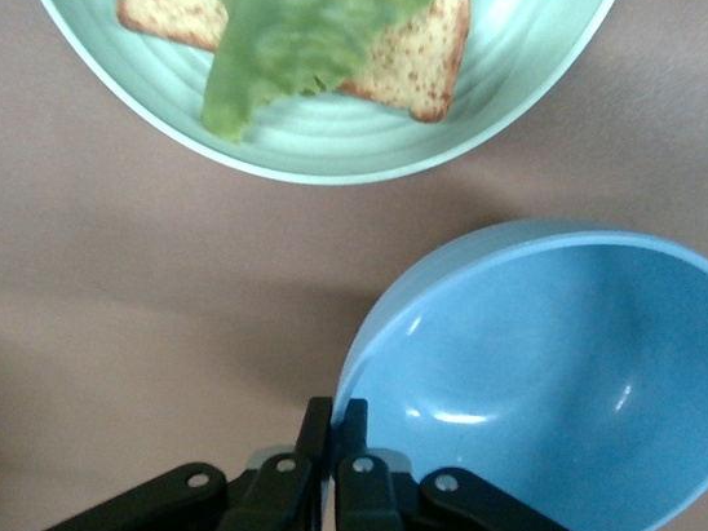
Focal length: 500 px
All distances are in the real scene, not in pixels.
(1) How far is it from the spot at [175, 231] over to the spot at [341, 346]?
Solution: They're about 9.3 cm apart.
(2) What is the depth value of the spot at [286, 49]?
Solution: Maybe 15.3 cm.
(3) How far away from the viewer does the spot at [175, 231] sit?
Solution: Looks like 22.2 cm.
